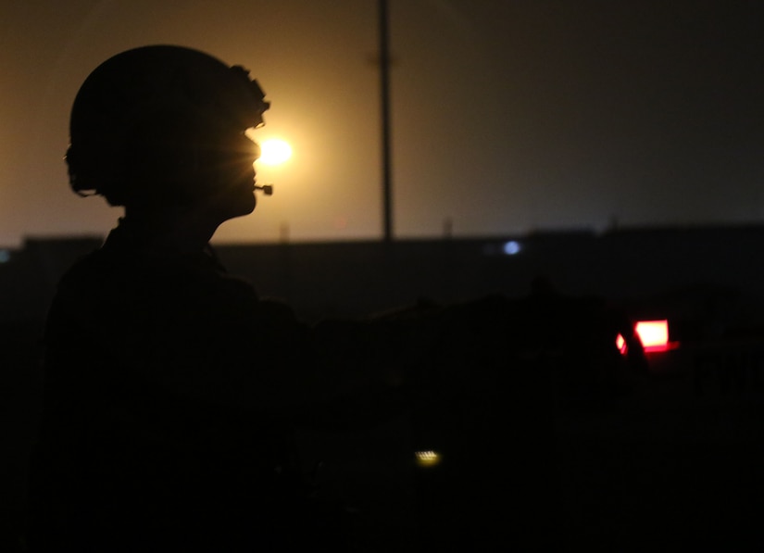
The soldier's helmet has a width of 0.2m.
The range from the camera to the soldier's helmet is 1.9m.
